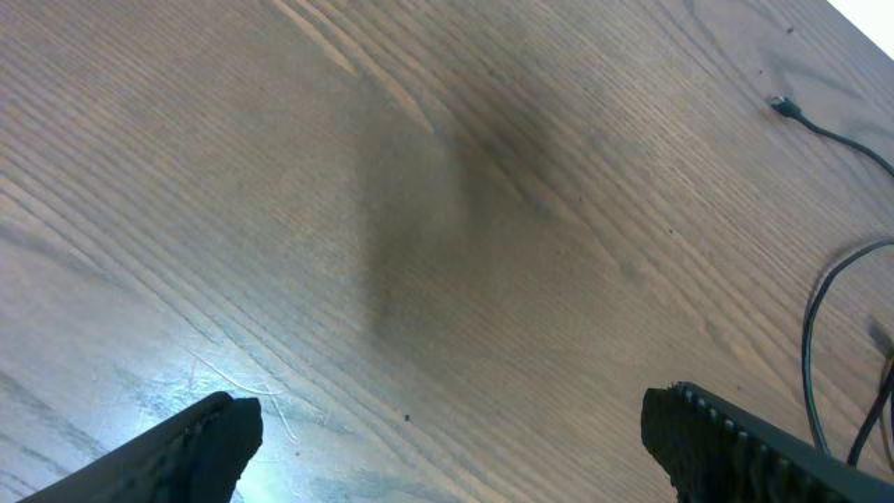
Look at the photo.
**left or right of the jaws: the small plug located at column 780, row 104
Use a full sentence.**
From the hand's current position, the small plug located at column 780, row 104 is to the right.

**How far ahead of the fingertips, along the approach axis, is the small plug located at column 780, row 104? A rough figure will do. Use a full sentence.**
The along-axis distance from the fingertips to the small plug located at column 780, row 104 works out to 32 centimetres.

